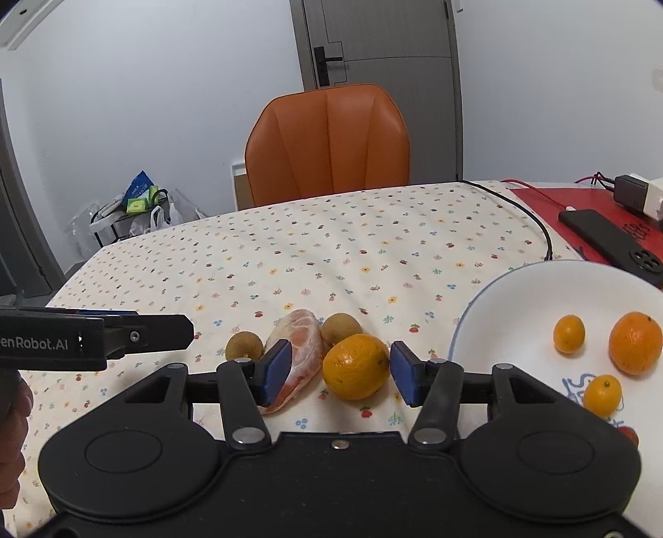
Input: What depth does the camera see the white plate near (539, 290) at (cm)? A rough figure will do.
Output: 18 cm
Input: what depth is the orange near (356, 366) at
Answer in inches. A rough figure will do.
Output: 6 in
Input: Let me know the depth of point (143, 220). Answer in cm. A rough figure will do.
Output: 165 cm
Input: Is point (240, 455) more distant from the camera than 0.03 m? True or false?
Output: True
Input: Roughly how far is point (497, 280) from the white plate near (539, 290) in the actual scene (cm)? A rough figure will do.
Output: 4 cm
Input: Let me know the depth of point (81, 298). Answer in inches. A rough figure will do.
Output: 13 in
